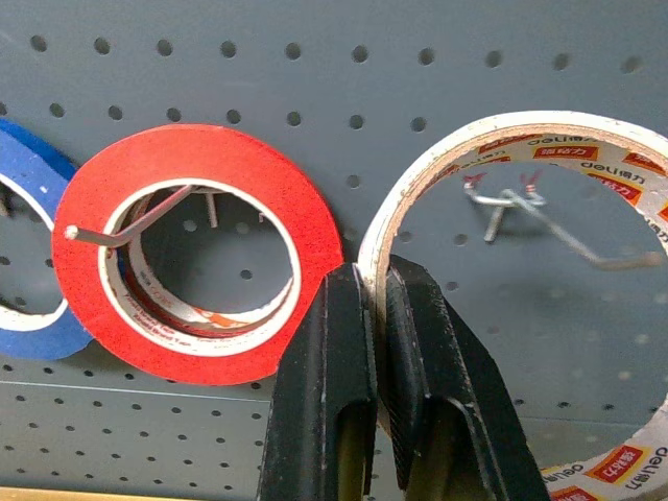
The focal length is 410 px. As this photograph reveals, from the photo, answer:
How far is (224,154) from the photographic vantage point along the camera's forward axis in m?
0.150

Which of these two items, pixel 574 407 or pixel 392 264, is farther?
pixel 574 407

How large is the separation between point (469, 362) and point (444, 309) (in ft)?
0.036

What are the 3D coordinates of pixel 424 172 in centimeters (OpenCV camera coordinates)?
(2.0, -1.5, 8.3)

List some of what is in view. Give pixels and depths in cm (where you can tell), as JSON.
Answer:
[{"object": "metal hook", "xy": [549, 219]}, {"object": "cream-white tape", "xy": [491, 134], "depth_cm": 8.3}]

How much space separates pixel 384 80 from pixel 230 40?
61mm

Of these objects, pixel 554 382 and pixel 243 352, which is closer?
pixel 243 352

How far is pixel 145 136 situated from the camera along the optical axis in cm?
14.9

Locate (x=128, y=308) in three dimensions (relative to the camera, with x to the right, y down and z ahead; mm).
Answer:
(-83, 26, 174)

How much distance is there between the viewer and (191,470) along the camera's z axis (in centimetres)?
27.8

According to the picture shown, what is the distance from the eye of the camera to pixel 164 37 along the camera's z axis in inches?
6.15

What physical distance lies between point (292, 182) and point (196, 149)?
0.121 ft

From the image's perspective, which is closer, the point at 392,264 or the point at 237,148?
the point at 392,264

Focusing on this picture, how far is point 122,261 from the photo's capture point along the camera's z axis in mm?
173

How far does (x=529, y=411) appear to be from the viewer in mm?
223

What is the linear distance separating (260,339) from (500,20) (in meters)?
0.158

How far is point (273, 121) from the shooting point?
0.166 m

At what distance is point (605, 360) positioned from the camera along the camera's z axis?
0.674 feet
